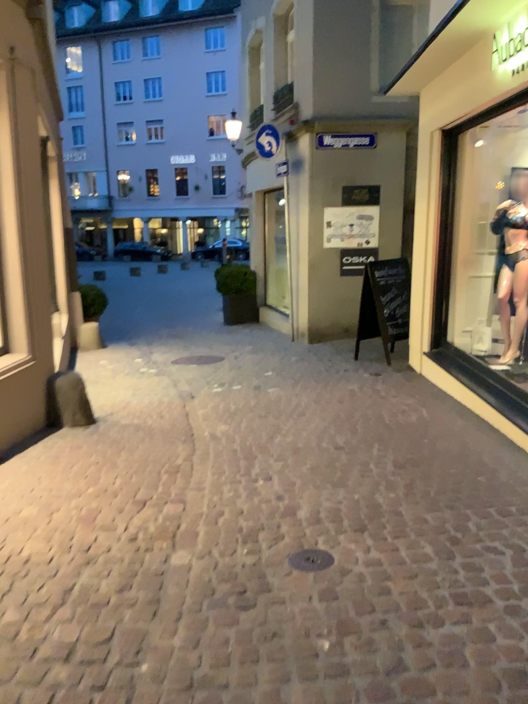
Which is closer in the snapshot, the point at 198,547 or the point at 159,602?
the point at 159,602

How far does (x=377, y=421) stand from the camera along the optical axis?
4711mm

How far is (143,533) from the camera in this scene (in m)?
2.94

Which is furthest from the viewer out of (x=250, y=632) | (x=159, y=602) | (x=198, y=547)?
(x=198, y=547)

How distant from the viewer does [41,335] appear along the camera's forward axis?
4.63 meters

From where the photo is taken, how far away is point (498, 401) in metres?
4.69

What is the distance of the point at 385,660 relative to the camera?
1958 mm

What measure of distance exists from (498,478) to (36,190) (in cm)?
388

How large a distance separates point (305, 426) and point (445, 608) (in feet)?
8.07

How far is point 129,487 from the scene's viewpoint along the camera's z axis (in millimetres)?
3547

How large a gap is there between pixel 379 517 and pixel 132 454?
189cm

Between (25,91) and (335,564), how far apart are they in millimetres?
4018

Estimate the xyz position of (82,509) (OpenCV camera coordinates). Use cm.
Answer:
(-99, 90, 322)

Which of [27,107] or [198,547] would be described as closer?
[198,547]

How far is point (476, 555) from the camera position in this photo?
2.60 m

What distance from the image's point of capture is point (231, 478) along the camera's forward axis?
145 inches

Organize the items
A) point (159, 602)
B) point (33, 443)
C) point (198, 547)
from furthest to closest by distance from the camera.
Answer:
point (33, 443)
point (198, 547)
point (159, 602)

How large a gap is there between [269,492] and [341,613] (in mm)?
1247

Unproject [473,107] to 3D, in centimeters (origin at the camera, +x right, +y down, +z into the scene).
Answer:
(163, -184, 455)

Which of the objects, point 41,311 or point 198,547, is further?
point 41,311

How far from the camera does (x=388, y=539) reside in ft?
9.18

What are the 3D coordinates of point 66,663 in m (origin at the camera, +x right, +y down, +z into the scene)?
(-0.66, 1.07, 1.98)

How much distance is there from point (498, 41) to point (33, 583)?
4.23 m
